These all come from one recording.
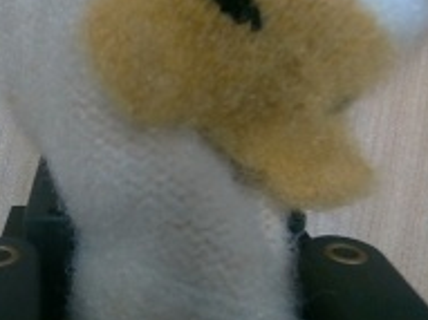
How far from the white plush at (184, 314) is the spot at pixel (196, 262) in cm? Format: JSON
{"answer_cm": 0.7}
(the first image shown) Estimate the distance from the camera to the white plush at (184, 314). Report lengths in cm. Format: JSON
{"answer_cm": 6.6}
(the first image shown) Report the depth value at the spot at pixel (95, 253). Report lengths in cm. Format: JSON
{"answer_cm": 7.3}
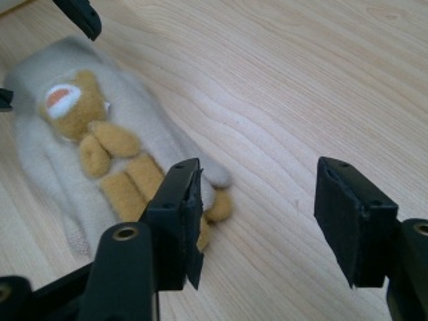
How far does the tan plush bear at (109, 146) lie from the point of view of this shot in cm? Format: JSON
{"answer_cm": 17.6}
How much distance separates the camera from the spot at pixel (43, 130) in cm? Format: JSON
{"answer_cm": 18.9}
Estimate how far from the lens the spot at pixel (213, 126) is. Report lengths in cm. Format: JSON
{"answer_cm": 22.1}
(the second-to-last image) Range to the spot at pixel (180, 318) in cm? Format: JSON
{"answer_cm": 6.6}
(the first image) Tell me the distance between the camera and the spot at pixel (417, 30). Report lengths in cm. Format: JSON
{"answer_cm": 13.4}
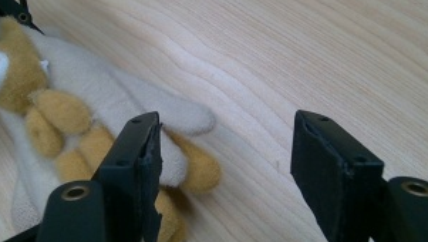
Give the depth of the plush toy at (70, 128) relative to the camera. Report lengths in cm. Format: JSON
{"answer_cm": 15.7}
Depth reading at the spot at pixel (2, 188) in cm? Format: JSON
{"answer_cm": 18.3}
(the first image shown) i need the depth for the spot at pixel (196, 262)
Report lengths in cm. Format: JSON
{"answer_cm": 6.8}
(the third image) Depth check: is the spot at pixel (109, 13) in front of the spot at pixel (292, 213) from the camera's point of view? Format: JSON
{"answer": false}
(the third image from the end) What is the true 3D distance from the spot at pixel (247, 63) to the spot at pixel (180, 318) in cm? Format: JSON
{"answer_cm": 3.6}
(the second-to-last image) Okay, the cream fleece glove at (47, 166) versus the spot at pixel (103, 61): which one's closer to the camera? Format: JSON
{"answer": "cream fleece glove at (47, 166)"}
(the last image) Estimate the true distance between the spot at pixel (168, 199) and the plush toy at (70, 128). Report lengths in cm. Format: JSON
{"answer_cm": 6.3}
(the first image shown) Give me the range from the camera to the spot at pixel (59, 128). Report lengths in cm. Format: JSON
{"answer_cm": 7.5}
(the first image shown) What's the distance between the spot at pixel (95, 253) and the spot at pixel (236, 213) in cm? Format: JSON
{"answer_cm": 2.2}
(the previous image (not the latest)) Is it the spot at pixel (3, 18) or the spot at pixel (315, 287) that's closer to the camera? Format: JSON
{"answer": "spot at pixel (315, 287)"}
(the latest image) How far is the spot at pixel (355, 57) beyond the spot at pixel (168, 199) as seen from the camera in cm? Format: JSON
{"answer_cm": 5.6}
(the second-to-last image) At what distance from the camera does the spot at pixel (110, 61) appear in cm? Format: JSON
{"answer_cm": 25.5}
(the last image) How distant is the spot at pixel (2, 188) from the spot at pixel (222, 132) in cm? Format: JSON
{"answer_cm": 14.0}
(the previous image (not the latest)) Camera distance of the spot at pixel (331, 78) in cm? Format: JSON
{"answer_cm": 22.9}
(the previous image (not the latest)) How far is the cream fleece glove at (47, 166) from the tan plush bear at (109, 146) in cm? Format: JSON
{"answer_cm": 4.4}
